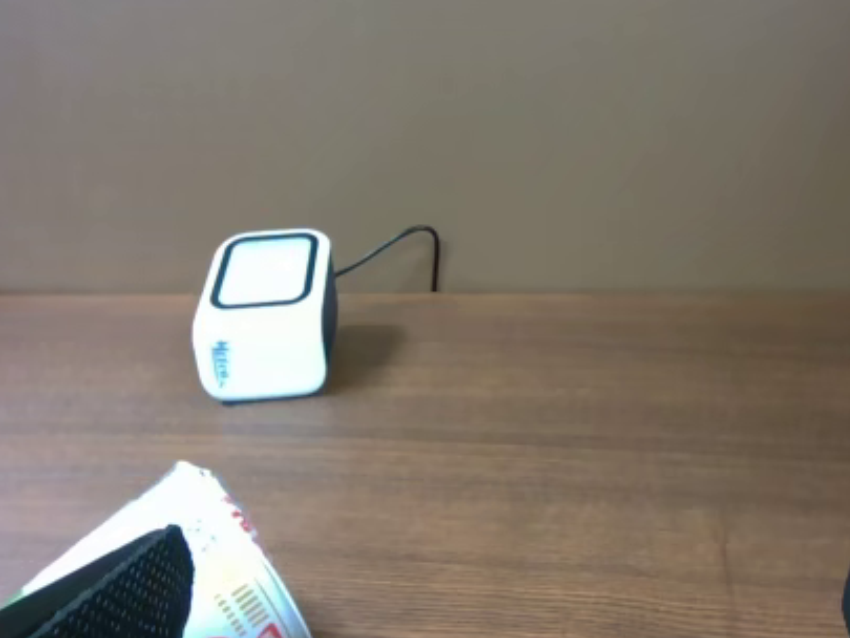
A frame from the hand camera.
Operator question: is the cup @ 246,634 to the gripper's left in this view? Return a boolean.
True
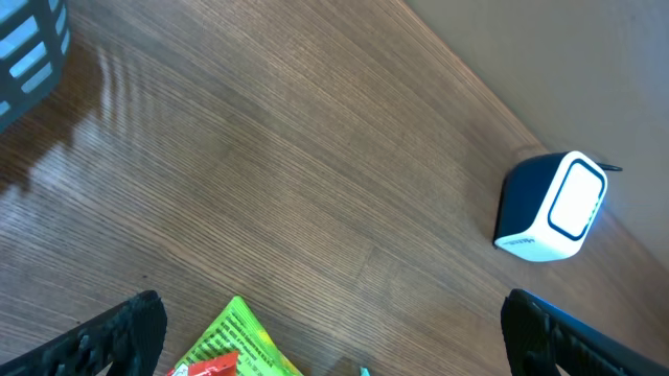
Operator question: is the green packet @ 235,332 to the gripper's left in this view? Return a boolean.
True
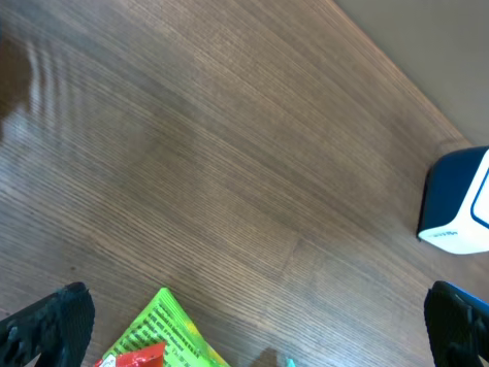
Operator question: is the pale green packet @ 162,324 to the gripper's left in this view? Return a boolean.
True
